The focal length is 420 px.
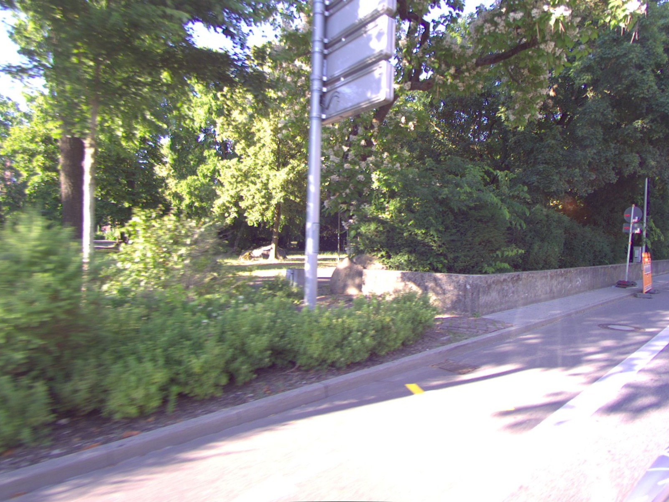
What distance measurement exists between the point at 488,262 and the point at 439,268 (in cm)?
121

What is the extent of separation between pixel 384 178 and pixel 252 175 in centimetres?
1305

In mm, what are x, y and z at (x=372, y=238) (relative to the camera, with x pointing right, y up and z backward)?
(938, 290, -10266)

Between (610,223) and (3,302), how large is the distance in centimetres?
2367

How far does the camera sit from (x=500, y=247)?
10666mm

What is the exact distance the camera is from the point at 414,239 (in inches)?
383

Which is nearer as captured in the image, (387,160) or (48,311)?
(48,311)

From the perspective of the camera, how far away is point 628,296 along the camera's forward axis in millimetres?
12409

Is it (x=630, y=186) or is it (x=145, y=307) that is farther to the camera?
(x=630, y=186)

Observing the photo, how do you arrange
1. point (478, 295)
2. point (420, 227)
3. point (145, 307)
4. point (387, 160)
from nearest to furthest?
1. point (145, 307)
2. point (478, 295)
3. point (420, 227)
4. point (387, 160)

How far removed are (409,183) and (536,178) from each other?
6731 millimetres

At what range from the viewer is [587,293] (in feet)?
39.5

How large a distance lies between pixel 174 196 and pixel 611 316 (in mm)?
30145

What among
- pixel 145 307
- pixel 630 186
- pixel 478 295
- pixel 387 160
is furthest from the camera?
pixel 630 186

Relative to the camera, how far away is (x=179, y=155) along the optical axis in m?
33.8

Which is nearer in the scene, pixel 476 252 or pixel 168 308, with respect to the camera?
pixel 168 308

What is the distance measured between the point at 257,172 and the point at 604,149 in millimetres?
16268

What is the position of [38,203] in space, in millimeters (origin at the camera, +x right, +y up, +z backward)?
(-2380, 368, -3378)

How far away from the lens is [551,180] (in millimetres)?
14335

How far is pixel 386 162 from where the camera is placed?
12354 millimetres

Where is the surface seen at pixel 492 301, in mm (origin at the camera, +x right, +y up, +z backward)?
(3319, -1027, -8640)

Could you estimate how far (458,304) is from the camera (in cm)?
848

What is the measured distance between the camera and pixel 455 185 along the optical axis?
1015 cm
